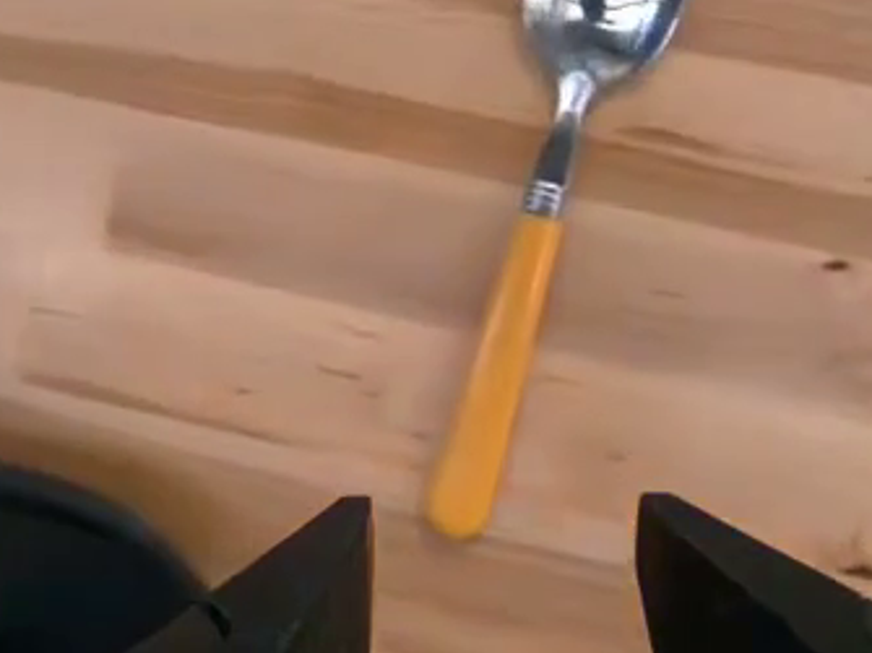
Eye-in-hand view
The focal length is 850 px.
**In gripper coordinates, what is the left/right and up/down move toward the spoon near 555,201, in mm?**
right 22 mm / up 21 mm

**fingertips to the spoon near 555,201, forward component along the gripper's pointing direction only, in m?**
about 0.142 m

